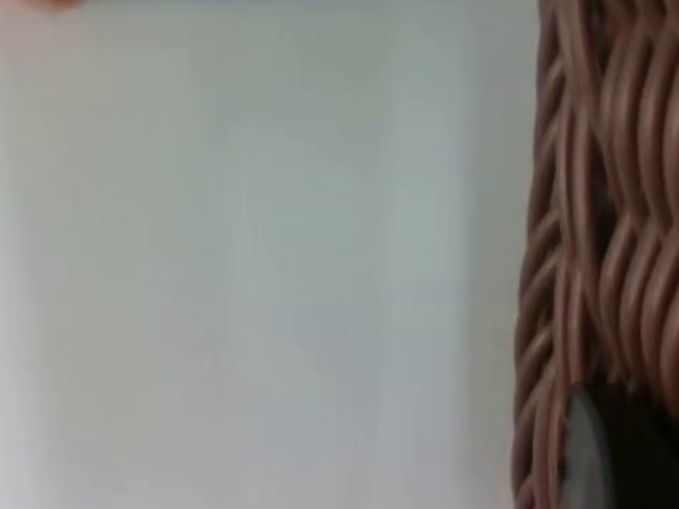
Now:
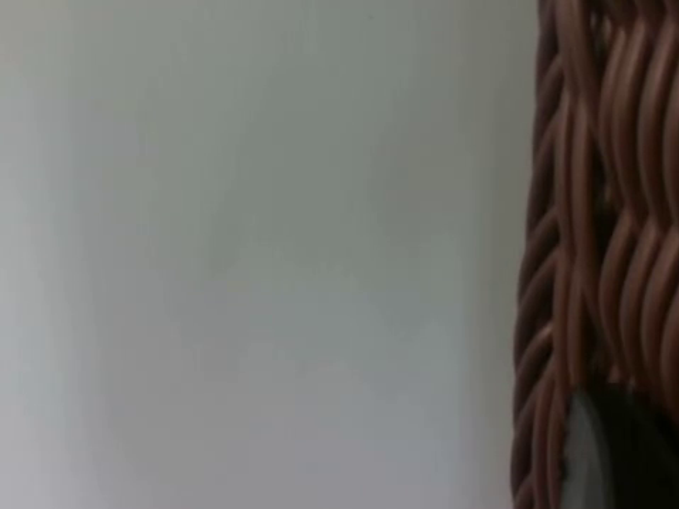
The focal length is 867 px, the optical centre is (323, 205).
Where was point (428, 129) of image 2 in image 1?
[196, 305]
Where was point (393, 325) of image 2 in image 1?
[221, 497]
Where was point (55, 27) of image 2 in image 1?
out of view
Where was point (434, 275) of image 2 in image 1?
[252, 436]
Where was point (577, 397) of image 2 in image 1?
on the gripper
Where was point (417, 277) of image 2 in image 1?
[233, 444]
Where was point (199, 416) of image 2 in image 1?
out of view
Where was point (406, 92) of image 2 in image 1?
[156, 281]
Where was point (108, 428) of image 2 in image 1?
out of view
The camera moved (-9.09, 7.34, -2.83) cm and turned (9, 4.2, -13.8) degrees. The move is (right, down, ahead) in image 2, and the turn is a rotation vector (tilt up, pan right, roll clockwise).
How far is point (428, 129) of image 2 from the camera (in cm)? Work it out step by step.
In image 1: (196, 305)
Lens distortion: small
Corrected for the turn = (196, 305) rotated by (-9, -4.2, 13.8) degrees = (88, 405)
Shift in x = 88 − 428 = -340 px
Pixels from centre = 88 − 323 = -235 px
Depth = (focal length × move right − pixels from centre × move ahead) ÷ shift = (867 × (-9.09) − (-235) × (-2.83)) ÷ (-340) = (-7881.03 − 665.05) ÷ (-340) = -8546.08 ÷ (-340) = 25.1 cm
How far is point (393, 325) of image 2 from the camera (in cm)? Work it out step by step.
In image 1: (221, 497)
Lens distortion: small
Corrected for the turn = (221, 497) rotated by (-9, -4.2, 13.8) degrees = (57, 618)
Shift in x = 57 − 393 = -336 px
Pixels from centre = 57 − 323 = -266 px
Depth = (focal length × move right − pixels from centre × move ahead) ÷ shift = (867 × (-9.09) − (-266) × (-2.83)) ÷ (-336) = (-7881.03 − 752.78) ÷ (-336) = -8633.81 ÷ (-336) = 25.7 cm
